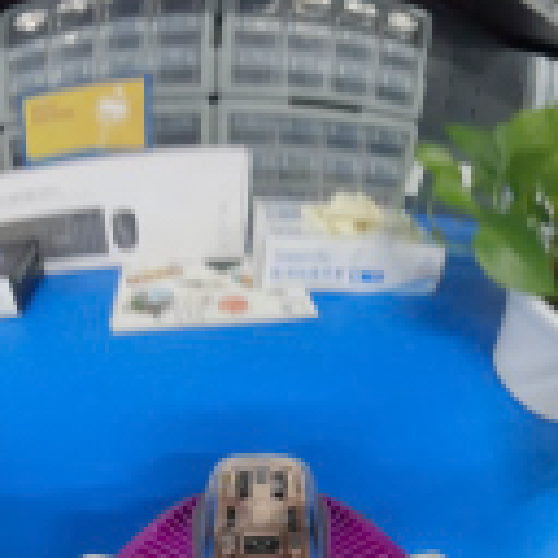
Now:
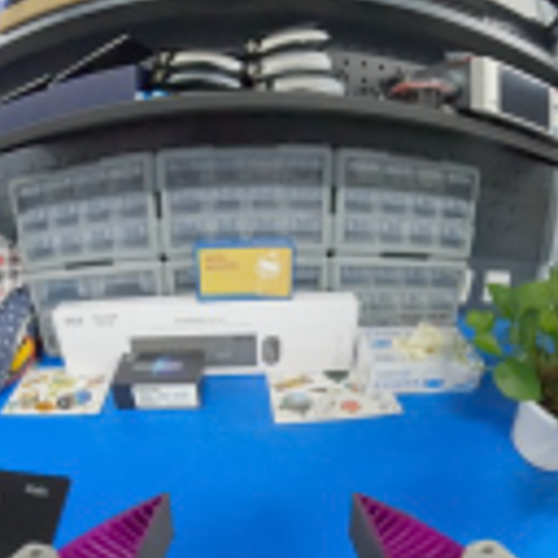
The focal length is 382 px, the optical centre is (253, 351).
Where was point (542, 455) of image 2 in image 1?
[544, 395]
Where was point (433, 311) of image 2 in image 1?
[371, 188]
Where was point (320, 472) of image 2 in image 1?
[161, 408]
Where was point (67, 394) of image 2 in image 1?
out of view
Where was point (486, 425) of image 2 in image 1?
[453, 339]
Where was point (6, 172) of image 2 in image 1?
out of view
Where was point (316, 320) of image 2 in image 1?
[186, 182]
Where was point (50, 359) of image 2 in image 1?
out of view
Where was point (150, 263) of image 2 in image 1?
out of view
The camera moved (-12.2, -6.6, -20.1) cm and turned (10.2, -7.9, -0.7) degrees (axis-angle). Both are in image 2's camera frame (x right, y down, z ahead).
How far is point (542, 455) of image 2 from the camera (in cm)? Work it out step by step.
Same point in image 1: (544, 395)
Lens distortion: too large to triangulate
Depth ≈ 42.7 cm
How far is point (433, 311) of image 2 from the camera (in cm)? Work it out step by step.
Same point in image 1: (371, 188)
Lens distortion: too large to triangulate
Depth ≈ 71.3 cm
